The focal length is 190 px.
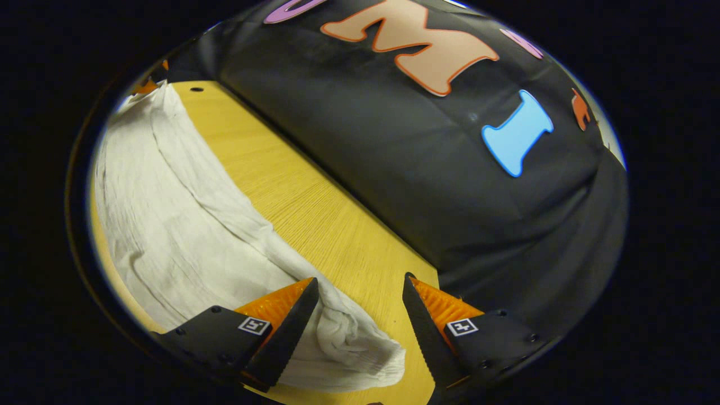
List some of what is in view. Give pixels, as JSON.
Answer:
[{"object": "trousers", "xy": [185, 225]}]

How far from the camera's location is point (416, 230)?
1.528ft

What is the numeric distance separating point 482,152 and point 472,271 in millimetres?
462

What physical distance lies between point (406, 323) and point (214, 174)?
425 mm

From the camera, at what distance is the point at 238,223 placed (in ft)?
0.567

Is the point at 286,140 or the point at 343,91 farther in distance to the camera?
the point at 286,140

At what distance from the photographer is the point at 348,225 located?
0.371m

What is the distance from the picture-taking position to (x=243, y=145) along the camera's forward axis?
296 millimetres

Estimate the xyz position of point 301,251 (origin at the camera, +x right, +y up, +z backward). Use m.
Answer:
(-0.083, -0.070, -0.235)

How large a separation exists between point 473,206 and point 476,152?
0.146 metres

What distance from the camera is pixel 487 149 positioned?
0.301 m

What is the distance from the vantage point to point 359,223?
410 mm

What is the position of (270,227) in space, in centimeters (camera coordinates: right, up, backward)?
(-11.6, -3.0, -20.9)

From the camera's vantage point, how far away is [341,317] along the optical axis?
0.174m

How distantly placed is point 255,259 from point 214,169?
170mm

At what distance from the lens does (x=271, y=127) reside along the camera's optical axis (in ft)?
1.426

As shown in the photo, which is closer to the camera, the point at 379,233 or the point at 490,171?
the point at 490,171

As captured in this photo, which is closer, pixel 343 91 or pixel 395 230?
pixel 343 91
